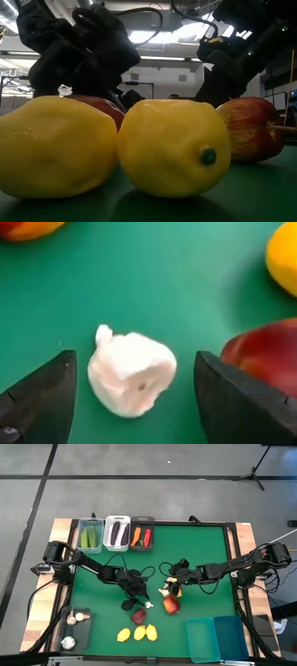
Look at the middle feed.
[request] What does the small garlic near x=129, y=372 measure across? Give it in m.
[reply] roughly 0.032 metres
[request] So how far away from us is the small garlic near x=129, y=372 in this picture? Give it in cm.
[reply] roughly 11.9 centimetres
